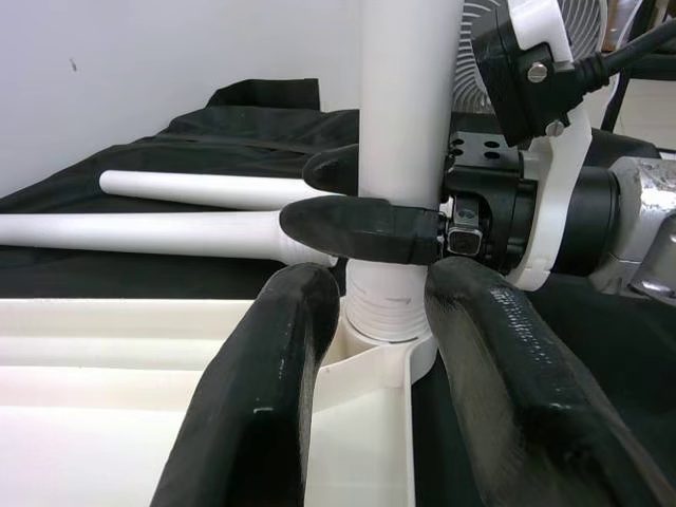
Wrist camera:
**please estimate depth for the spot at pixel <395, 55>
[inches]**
Depth: 5.9 inches.

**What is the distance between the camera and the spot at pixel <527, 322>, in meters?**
I'd say 0.066 meters.

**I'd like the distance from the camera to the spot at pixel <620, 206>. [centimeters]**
About 16.6 centimeters from the camera.

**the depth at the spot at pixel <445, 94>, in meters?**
The depth is 0.158 meters.

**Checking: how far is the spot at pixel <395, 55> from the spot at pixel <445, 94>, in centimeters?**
Around 2.4 centimeters.

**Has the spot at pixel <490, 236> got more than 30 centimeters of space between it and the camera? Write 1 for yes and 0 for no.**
0

